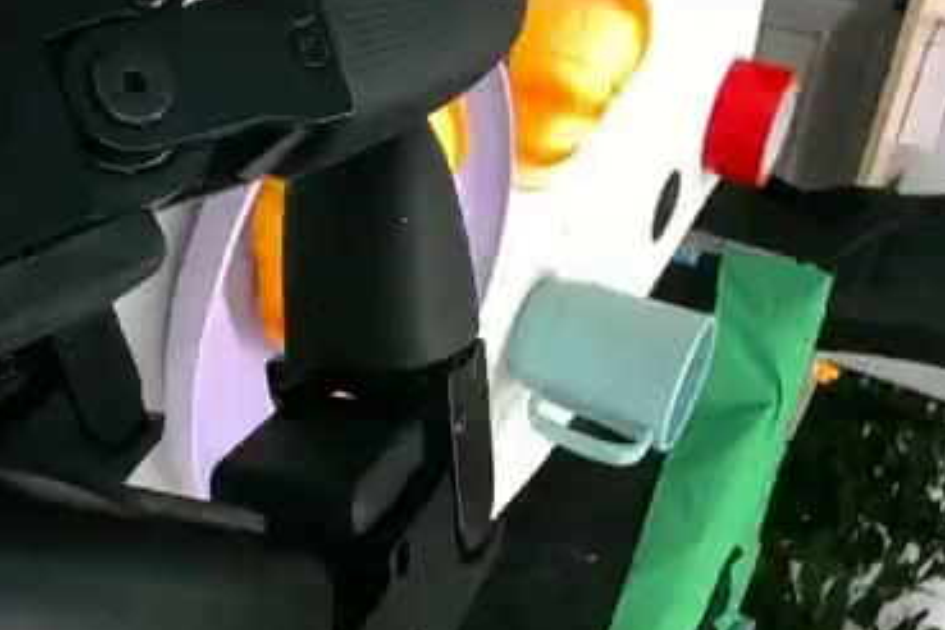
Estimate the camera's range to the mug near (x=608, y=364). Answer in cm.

53.7

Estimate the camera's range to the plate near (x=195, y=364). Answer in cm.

26.8

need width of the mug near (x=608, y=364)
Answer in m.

0.116

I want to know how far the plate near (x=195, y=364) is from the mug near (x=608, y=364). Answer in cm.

32.3

